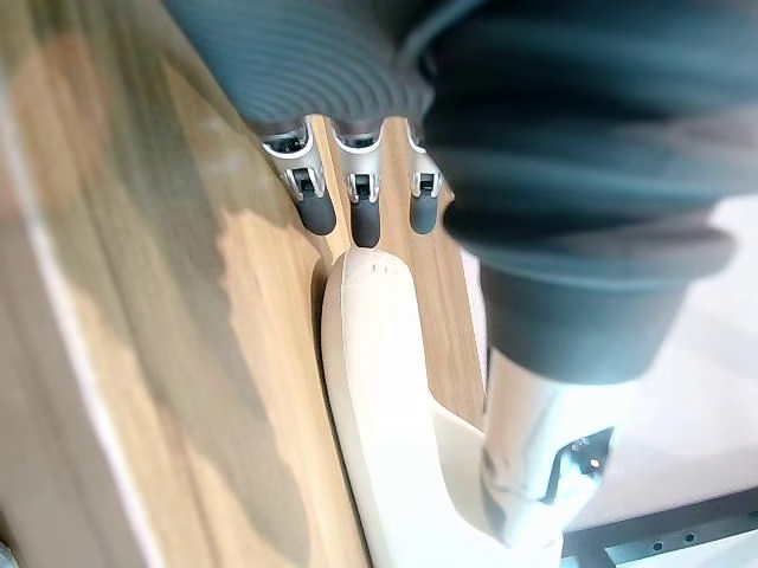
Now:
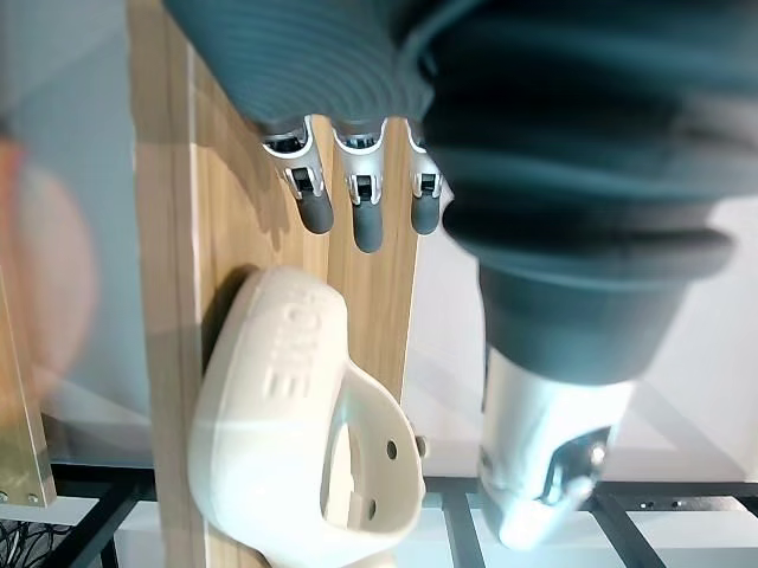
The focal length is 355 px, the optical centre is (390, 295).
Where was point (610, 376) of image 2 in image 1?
on the gripper
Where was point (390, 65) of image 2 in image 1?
on the gripper
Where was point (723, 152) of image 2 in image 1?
on the gripper
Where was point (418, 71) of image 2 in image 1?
on the gripper
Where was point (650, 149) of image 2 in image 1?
on the gripper
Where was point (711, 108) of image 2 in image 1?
on the gripper
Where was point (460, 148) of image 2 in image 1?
on the gripper
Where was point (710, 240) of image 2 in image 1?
on the gripper
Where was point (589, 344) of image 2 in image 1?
on the gripper
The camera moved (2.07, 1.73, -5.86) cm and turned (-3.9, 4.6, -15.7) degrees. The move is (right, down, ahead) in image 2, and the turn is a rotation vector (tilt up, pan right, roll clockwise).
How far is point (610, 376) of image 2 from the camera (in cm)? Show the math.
In image 1: it moves with the camera, so can't triangulate
Estimated depth ≈ 5.4 cm
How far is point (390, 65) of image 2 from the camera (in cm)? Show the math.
In image 1: it moves with the camera, so can't triangulate
Estimated depth ≈ 5.4 cm
